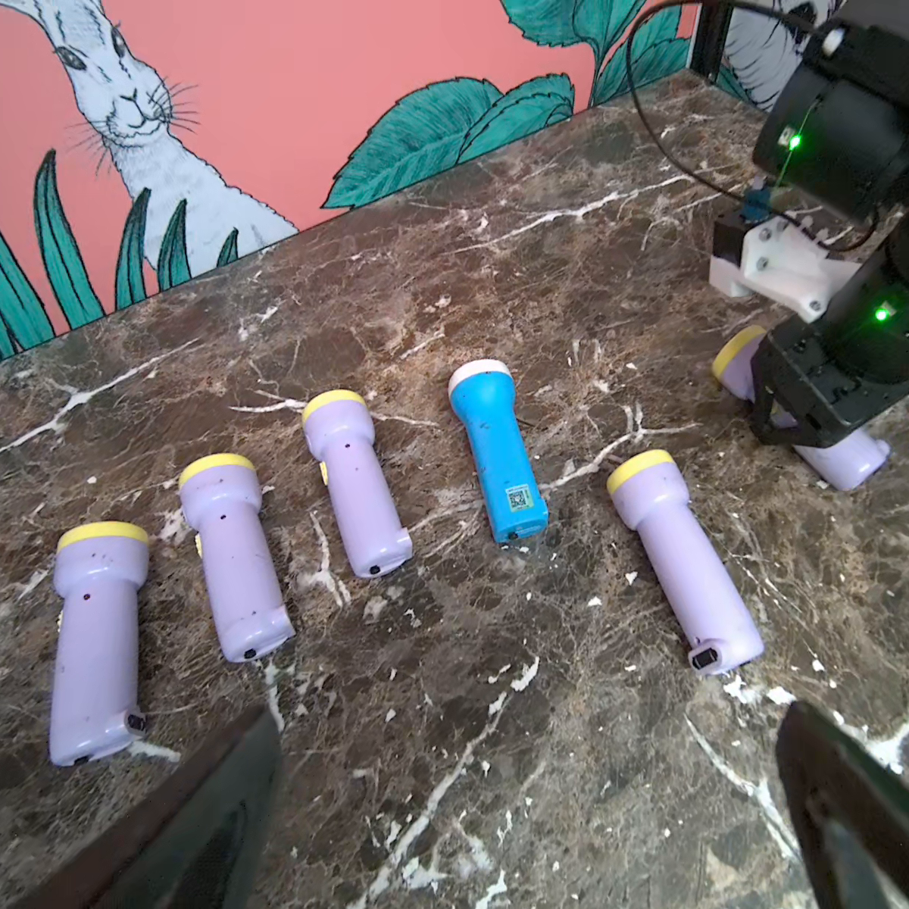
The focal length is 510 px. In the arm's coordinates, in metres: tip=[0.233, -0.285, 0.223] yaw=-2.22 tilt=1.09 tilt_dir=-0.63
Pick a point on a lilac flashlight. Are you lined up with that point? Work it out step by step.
Lilac flashlight: pixel (645, 484)
Spot straight below the gripper: (538, 793)
Error right in the image ~ 0.068 m
Error up in the image ~ 0.146 m
Image right, in the arm's axes = (cos(yaw), sin(yaw)) = (cos(-2.22), sin(-2.22)) = (-0.605, -0.797)
Image up, in the arm's axes = (-sin(yaw), cos(yaw)) = (0.797, -0.605)
Move = error right * image right + error up * image up = 0.068 * (-0.605, -0.797) + 0.146 * (0.797, -0.605) = (0.075, -0.143) m
New position = tip + move = (0.233, -0.285) + (0.075, -0.143) = (0.308, -0.428) m
Distance to move = sqrt(0.075**2 + (-0.143)**2) = 0.161 m
Lined up (within 0.02 m)? 0.161 >= 0.02, so no
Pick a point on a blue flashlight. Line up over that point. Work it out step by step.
Blue flashlight: pixel (483, 389)
Spot straight below the gripper: (538, 793)
Error right in the image ~ -0.034 m
Error up in the image ~ 0.217 m
Image right, in the arm's axes = (cos(yaw), sin(yaw)) = (cos(-2.22), sin(-2.22)) = (-0.605, -0.797)
Image up, in the arm's axes = (-sin(yaw), cos(yaw)) = (0.797, -0.605)
Move = error right * image right + error up * image up = -0.034 * (-0.605, -0.797) + 0.217 * (0.797, -0.605) = (0.194, -0.104) m
New position = tip + move = (0.233, -0.285) + (0.194, -0.104) = (0.427, -0.389) m
Distance to move = sqrt(0.194**2 + (-0.104)**2) = 0.220 m
Already lined up (within 0.02 m)? 0.220 >= 0.02, so no
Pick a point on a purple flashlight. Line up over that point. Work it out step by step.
Purple flashlight: pixel (220, 494)
Spot straight below the gripper: (538, 793)
Error right in the image ~ -0.198 m
Error up in the image ~ 0.147 m
Image right, in the arm's axes = (cos(yaw), sin(yaw)) = (cos(-2.22), sin(-2.22)) = (-0.605, -0.797)
Image up, in the arm's axes = (-sin(yaw), cos(yaw)) = (0.797, -0.605)
Move = error right * image right + error up * image up = -0.198 * (-0.605, -0.797) + 0.147 * (0.797, -0.605) = (0.237, 0.069) m
New position = tip + move = (0.233, -0.285) + (0.237, 0.069) = (0.470, -0.216) m
Distance to move = sqrt(0.237**2 + 0.069**2) = 0.247 m
Already lined up (within 0.02 m)? 0.247 >= 0.02, so no
